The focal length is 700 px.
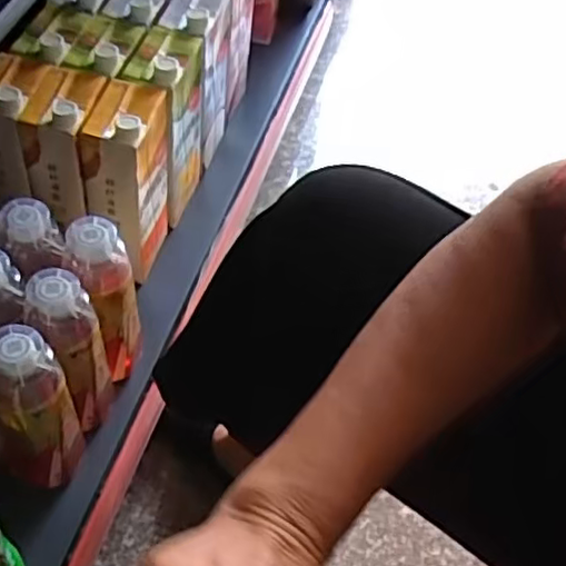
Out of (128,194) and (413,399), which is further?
(128,194)

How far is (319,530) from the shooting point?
0.304m

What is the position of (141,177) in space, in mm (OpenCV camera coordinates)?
(-151, -108, 757)

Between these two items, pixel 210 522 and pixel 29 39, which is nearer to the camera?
pixel 210 522

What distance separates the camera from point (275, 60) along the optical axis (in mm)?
1237

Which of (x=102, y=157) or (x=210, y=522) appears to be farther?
(x=102, y=157)

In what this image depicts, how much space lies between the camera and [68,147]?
0.735m

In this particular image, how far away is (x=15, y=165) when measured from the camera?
770 millimetres

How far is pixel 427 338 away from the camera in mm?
351

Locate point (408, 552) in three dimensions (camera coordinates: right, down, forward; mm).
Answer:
(152, 324, 819)

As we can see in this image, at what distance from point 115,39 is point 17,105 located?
154mm

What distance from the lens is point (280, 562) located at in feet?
0.932

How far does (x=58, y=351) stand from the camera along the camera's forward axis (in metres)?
0.603

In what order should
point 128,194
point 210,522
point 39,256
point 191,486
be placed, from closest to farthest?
point 210,522
point 39,256
point 128,194
point 191,486

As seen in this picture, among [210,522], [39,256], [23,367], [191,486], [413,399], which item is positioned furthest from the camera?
[191,486]

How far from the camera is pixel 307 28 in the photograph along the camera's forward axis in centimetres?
131.1

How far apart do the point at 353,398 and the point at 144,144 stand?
48.1 centimetres

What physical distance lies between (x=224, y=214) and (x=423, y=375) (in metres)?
0.734

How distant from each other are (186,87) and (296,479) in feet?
1.973

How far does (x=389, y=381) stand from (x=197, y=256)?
635mm

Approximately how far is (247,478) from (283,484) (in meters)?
0.018

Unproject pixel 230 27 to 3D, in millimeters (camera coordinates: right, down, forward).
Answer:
(-71, -315, 957)

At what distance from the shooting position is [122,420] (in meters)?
0.714
